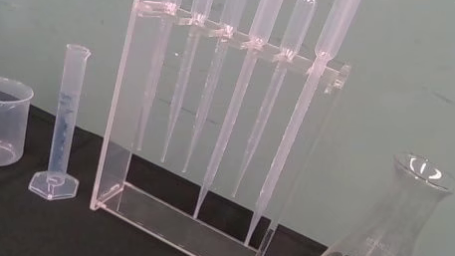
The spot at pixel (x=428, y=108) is 130 mm above the work surface.
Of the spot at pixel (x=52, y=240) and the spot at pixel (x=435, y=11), the spot at pixel (x=435, y=11) is higher.
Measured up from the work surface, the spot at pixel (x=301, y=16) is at 209 mm.
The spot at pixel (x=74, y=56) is 126 mm above the work surface.
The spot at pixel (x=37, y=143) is 0 mm above the work surface.
